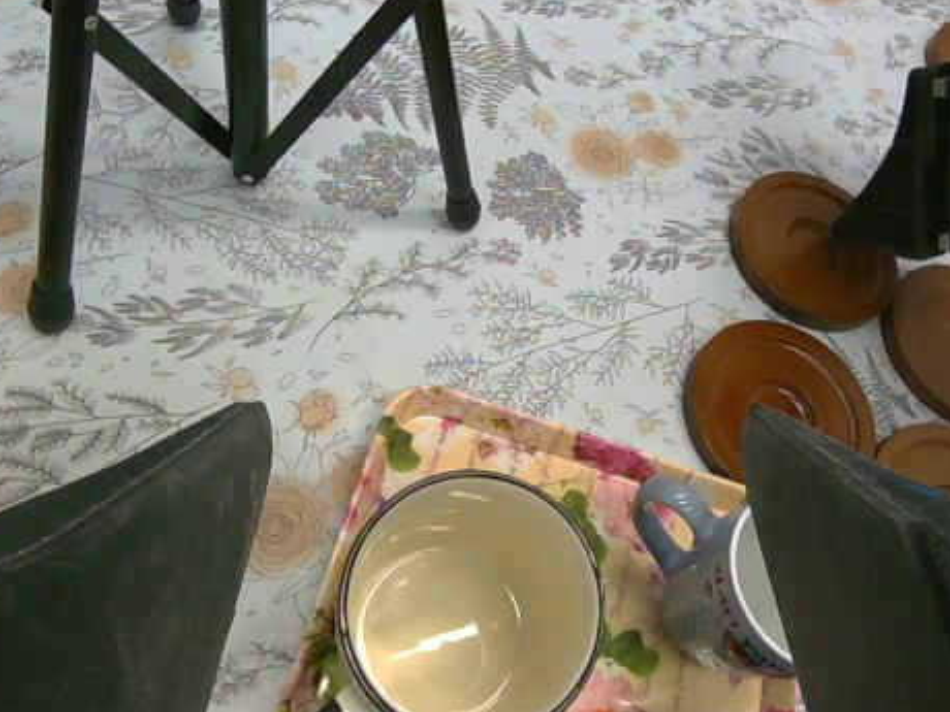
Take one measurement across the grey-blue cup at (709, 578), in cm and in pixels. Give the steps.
True span ≈ 7.6 cm
Opposite edges: (683, 483), (735, 672)
Span in pixels = sqrt((735 - 683)^2 + (672 - 483)^2) = 196 px
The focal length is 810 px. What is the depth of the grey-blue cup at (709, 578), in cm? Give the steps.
Distance from the camera = focal length * true span / span in pixels = 810 * 7.6 / 196 = 31.4 cm
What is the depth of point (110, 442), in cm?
34.6
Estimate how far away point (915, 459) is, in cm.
44.0
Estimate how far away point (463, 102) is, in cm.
48.8
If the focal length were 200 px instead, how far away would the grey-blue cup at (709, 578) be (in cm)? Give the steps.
Distance from the camera = focal length * true span / span in pixels = 200 * 7.6 / 196 = 7.8 cm
